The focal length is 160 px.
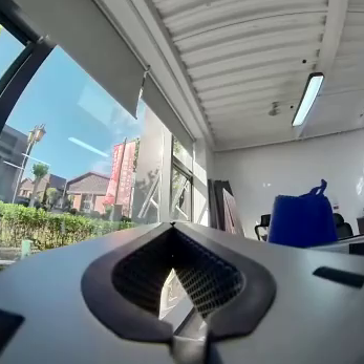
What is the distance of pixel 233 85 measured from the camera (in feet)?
6.624

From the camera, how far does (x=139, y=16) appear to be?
876 mm

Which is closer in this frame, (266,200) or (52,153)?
(52,153)

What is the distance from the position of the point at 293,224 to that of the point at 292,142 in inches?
164.97

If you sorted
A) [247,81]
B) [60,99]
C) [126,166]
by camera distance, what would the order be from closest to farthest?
[60,99] < [126,166] < [247,81]

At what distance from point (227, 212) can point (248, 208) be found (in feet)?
3.172

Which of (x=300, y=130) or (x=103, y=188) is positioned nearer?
(x=103, y=188)

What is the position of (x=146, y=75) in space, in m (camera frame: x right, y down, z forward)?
(-0.372, -1.103, 1.395)

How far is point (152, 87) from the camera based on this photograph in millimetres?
1520

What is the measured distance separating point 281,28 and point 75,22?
2.032 metres

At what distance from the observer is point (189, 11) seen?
998 mm

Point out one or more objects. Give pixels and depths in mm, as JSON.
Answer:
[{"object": "cloth", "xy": [302, 218], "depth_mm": 135}]

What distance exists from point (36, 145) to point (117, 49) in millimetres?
978

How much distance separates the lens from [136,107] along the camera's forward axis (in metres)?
1.223

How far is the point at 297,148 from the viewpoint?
3.273m

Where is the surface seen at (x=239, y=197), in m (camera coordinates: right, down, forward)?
(1.285, 0.377, 3.528)

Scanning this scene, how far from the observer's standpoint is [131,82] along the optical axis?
1.155 metres

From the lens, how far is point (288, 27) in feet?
3.482
